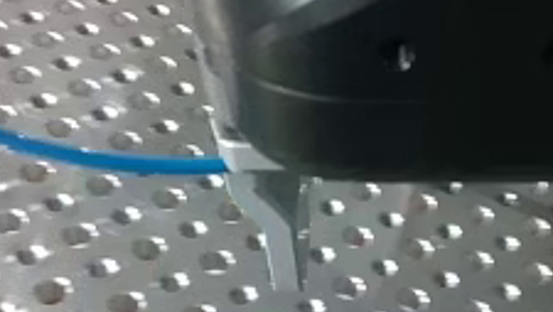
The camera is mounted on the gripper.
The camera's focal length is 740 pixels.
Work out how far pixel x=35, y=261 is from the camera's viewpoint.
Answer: roughly 22.1cm
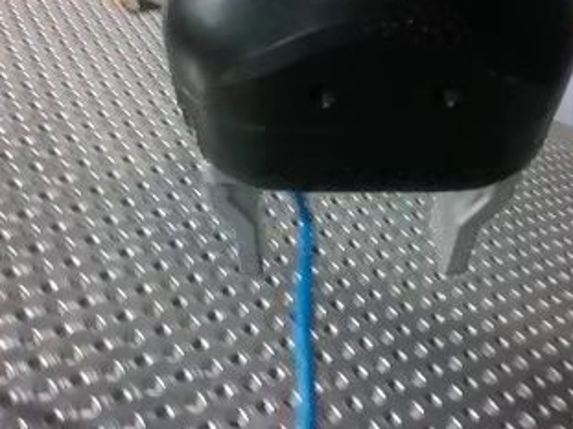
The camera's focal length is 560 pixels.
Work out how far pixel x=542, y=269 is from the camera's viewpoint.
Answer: roughly 39.6cm
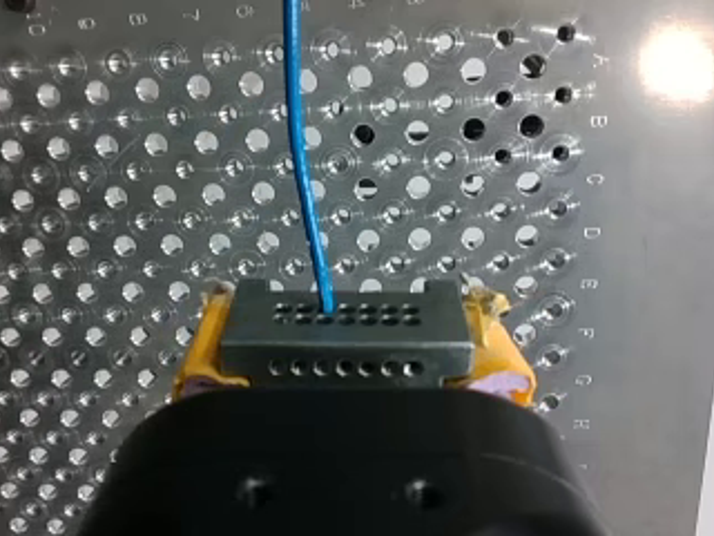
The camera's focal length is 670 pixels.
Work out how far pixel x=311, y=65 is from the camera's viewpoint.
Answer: roughly 24.9cm
